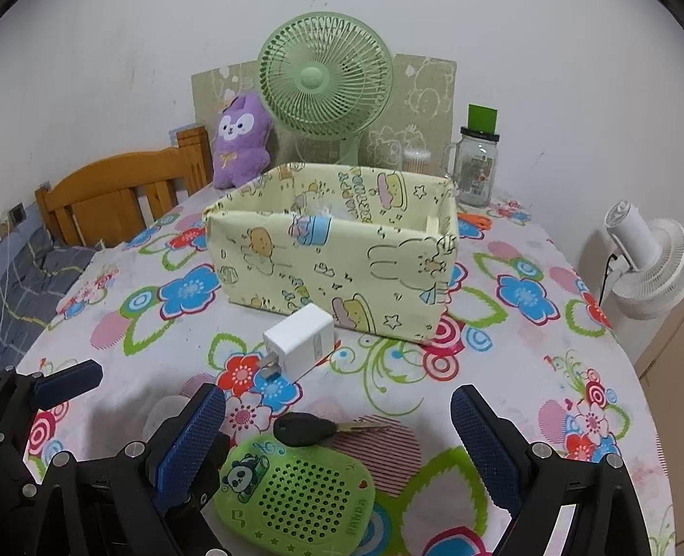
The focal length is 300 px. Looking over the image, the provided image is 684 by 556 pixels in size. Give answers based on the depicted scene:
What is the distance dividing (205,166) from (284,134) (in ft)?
0.688

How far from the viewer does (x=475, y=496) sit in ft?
0.418

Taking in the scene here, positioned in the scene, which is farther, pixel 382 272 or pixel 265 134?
pixel 265 134

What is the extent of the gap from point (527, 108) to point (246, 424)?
0.736 metres

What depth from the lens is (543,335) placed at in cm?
23.4

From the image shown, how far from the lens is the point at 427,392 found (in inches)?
7.68

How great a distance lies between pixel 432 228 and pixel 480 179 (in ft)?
1.024

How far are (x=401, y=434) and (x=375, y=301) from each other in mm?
95

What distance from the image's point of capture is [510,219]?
45.9 centimetres

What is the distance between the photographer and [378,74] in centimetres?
34.0

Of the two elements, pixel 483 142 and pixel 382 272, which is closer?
pixel 382 272

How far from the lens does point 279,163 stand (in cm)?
65.0

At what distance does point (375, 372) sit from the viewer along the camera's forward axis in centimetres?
21.0

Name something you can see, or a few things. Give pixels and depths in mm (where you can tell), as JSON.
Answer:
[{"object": "white fan", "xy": [646, 265]}, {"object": "black-headed key", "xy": [309, 429], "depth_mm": 162}, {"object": "green desk fan", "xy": [325, 83], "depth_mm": 351}, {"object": "white charger plug", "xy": [299, 347], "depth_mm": 191}, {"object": "yellow fabric storage box", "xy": [340, 270], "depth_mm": 206}, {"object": "green panda speaker", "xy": [299, 503], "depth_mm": 128}]

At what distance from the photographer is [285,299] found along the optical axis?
0.798 feet

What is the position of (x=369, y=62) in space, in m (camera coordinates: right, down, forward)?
(0.039, -0.300, 0.328)

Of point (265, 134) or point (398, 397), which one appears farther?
point (265, 134)

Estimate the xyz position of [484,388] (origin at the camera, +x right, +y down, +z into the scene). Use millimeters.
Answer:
(108, 81, 194)
